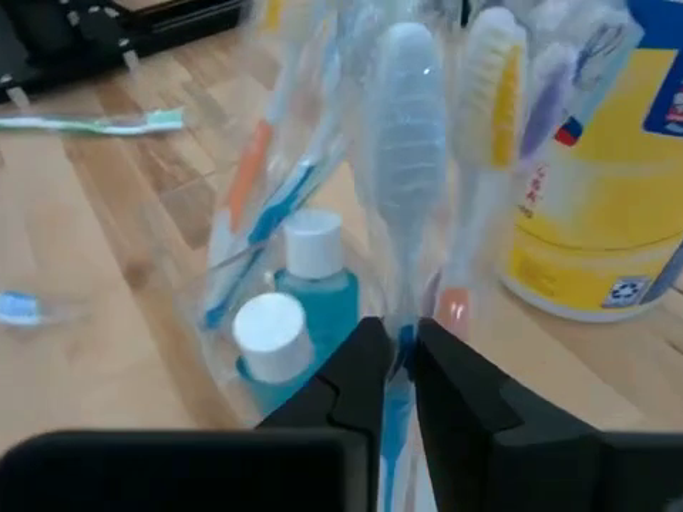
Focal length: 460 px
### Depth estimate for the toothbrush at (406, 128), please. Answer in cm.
about 8.9 centimetres

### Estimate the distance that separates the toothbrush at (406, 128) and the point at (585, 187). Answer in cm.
about 12.8 centimetres

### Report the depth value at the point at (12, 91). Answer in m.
about 0.423 metres

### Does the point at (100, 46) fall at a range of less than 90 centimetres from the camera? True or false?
true

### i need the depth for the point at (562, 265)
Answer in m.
about 0.217 metres

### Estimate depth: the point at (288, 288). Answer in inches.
about 7.2 inches

